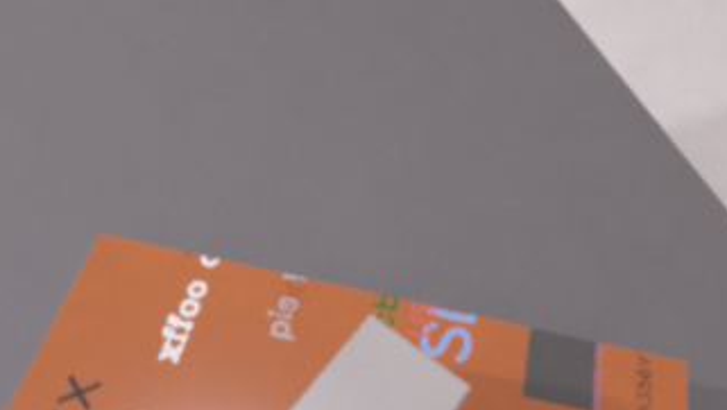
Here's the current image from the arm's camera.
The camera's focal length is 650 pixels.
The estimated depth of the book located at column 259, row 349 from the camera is 183mm.
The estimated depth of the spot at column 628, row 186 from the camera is 236mm.
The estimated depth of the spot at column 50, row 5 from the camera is 288mm.
